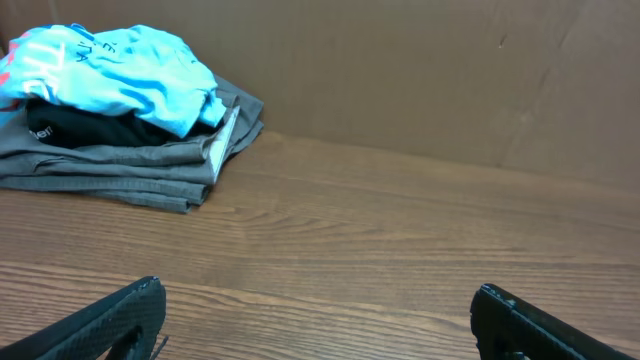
Given the gripper's current pointing direction, how far ahead of the fingertips is the black garment near (70, 128)?
A: 11.0 cm
B: 7.1 cm
C: 17.0 cm
D: 26.5 cm
D: 26.5 cm
Should you shift left or right to be lined up with the black garment near (70, 128)?
A: left
B: right
A: left
